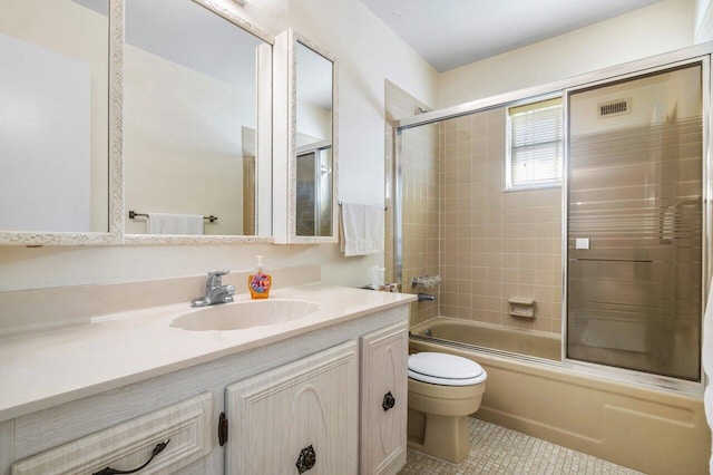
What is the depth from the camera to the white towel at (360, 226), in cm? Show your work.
Edges: (362, 203), (362, 255)
Physical span across the line of sight ≈ 30.1 cm
Apparent span = 255 - 203 = 52 px
Focal length ≈ 340 px
Depth = focal length · physical span / apparent span = 340 · 30.1 / 52 = 196.8 cm
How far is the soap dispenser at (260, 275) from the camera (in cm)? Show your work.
Edges: (260, 255), (259, 299)
Physical span across the line of sight ≈ 17.9 cm
Apparent span = √((260 - 259)² + (299 - 255)²) = 44 px
Depth = focal length · physical span / apparent span = 340 · 17.9 / 44 = 138.3 cm
